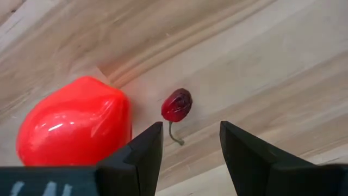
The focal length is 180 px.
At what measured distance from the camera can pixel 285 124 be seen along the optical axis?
0.139 m

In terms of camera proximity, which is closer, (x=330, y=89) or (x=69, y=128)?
(x=69, y=128)

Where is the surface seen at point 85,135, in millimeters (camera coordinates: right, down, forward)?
(-45, 18, 86)

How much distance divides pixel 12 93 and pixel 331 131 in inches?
9.84

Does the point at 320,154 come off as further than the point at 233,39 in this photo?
Yes

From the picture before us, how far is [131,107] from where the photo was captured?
13.4 centimetres

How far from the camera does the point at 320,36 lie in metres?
0.115

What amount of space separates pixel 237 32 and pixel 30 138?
129 millimetres

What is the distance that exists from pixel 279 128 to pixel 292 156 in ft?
0.291

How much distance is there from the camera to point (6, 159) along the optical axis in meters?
0.162

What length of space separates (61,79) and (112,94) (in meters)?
0.055

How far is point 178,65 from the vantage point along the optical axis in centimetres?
12.2

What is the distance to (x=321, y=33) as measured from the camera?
4.49 inches

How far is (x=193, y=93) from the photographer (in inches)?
5.12

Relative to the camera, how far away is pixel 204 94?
13.1 cm

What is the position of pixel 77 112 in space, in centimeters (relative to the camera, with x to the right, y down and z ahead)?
(-4.9, 0.7, 8.7)

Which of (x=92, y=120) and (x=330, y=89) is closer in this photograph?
(x=92, y=120)

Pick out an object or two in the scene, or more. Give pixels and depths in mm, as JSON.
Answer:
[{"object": "glossy red fruit", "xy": [73, 128], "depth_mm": 85}, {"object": "small dark red cherry", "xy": [177, 105], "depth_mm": 114}]
